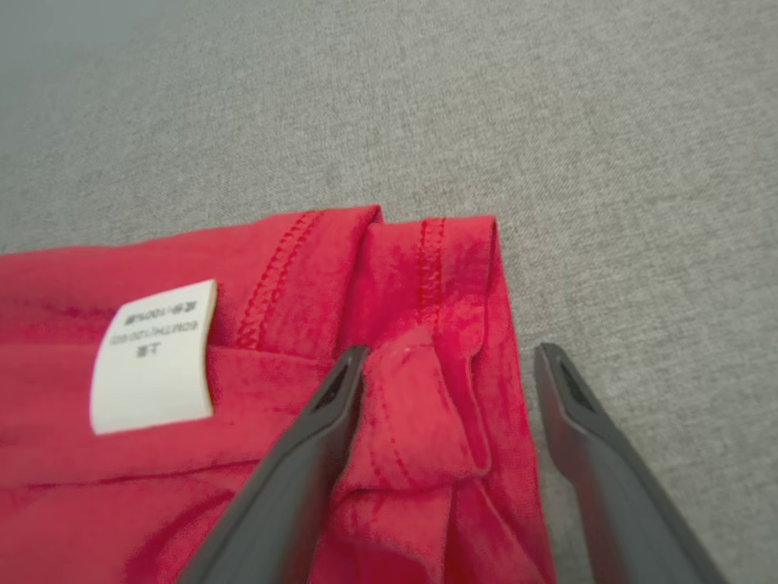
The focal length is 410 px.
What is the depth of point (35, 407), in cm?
9.0
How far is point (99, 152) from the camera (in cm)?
16.1
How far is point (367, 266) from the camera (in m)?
0.101
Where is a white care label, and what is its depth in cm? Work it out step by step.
Pixel: (154, 356)
Edges: (150, 426), (155, 294)
Size in pixels = √((155 − 150)² + (426 − 294)²) = 132 px
Actual size ≈ 2.9 cm
Depth = focal length × actual size / size in pixels = 410 × 2.9 / 132 = 9.0 cm
